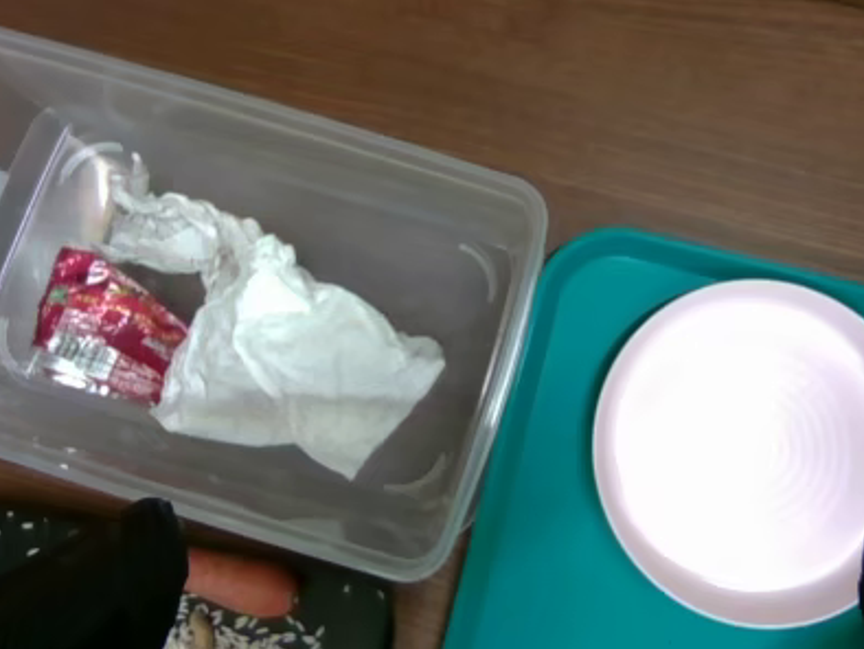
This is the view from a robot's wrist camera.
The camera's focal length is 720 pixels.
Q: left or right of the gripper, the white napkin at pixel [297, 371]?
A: left
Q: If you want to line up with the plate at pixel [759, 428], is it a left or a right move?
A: right
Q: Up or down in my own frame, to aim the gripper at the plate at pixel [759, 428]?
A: down
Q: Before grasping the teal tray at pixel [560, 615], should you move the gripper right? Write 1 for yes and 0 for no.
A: 1
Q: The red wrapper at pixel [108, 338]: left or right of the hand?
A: left
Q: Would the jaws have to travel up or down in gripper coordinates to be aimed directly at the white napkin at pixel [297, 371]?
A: down
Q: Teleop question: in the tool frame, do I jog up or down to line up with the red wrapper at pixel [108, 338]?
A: down
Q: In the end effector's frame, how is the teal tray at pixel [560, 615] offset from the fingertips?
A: 0.7 inches right; 10.4 inches down; 8.0 inches forward
